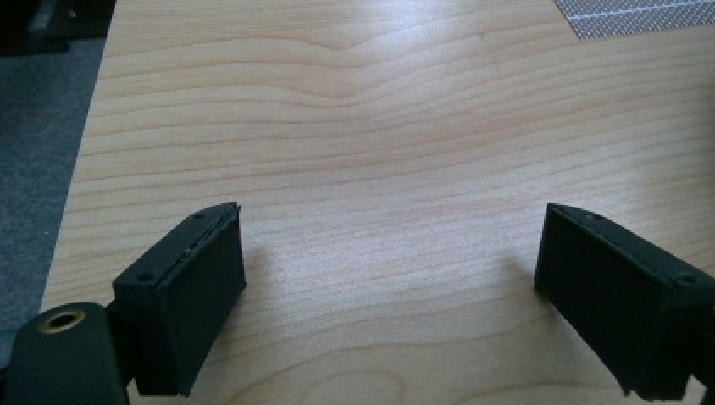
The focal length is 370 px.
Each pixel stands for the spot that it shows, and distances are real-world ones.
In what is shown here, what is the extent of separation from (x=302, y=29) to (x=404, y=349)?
12.5cm

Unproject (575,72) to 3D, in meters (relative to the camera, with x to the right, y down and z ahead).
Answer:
(0.081, -0.049, 0.137)

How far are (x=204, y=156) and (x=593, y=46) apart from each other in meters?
0.15

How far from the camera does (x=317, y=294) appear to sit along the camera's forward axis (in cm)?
9.9

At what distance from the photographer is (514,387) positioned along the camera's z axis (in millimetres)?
89

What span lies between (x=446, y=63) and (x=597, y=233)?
9.0cm

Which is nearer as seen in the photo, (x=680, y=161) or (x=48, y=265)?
(x=680, y=161)

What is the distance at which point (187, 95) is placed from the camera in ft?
0.43

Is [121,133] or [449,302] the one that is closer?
[449,302]

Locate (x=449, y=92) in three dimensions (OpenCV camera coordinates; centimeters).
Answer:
(3.3, -4.0, 13.2)

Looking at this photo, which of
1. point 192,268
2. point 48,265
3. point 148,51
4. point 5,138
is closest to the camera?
point 192,268

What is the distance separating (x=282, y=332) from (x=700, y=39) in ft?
0.62

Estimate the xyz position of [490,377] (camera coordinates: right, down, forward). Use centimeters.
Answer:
(3.3, 4.3, 9.0)

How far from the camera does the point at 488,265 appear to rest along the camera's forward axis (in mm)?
103

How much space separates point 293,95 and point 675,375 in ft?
0.40

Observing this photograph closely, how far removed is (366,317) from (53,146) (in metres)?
1.10

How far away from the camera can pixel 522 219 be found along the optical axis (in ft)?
0.36

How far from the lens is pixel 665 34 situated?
14.7 cm

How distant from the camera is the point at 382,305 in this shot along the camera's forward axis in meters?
0.10

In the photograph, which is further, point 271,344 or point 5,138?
point 5,138

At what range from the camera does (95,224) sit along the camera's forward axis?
0.11 m

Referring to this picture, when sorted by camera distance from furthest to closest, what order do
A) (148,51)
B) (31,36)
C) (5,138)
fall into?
(31,36) → (5,138) → (148,51)

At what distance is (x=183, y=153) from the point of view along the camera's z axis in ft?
0.39
